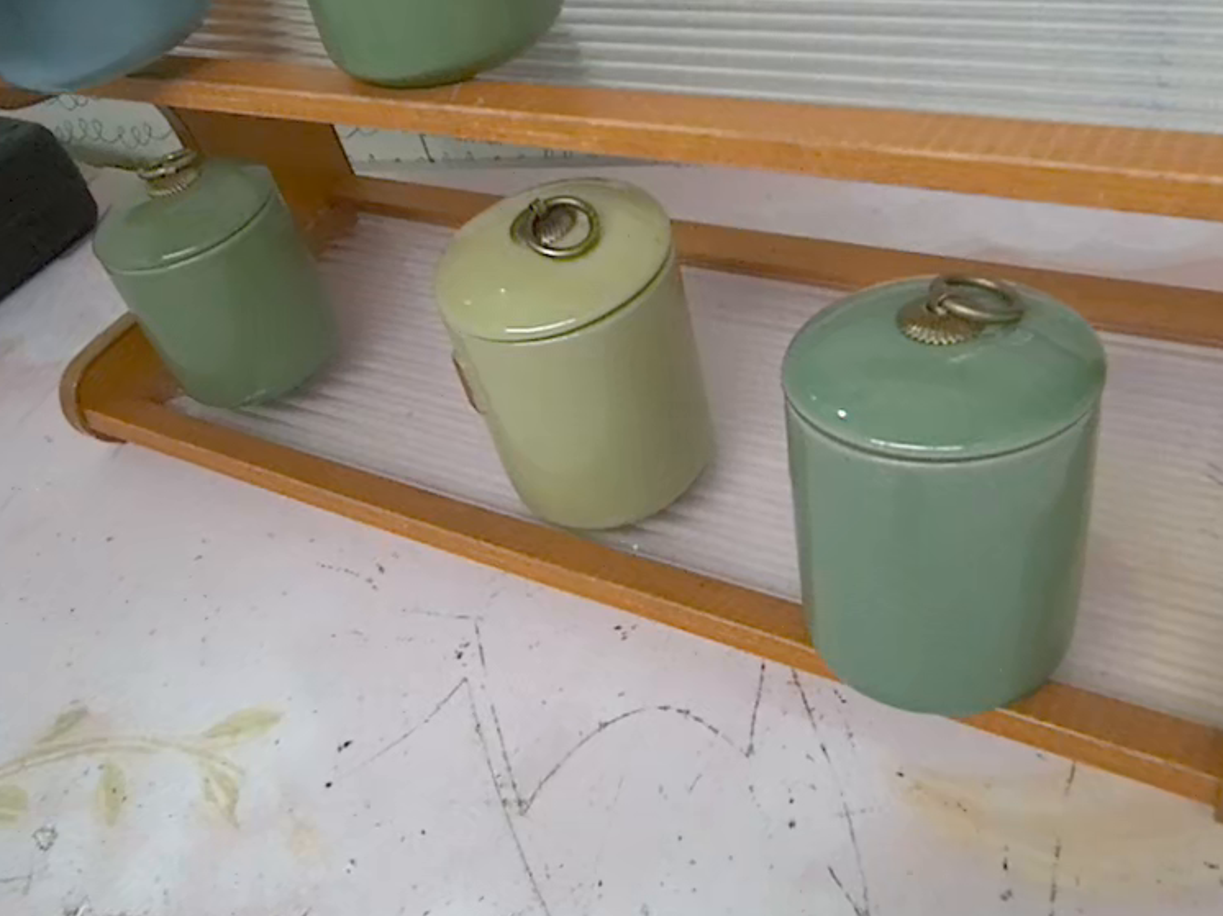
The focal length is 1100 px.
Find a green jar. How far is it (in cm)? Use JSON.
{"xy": [202, 251], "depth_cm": 42.9}
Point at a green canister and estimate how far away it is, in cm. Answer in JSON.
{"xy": [563, 300], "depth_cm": 33.1}
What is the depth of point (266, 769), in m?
0.37
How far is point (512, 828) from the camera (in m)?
0.34
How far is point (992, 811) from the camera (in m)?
0.31
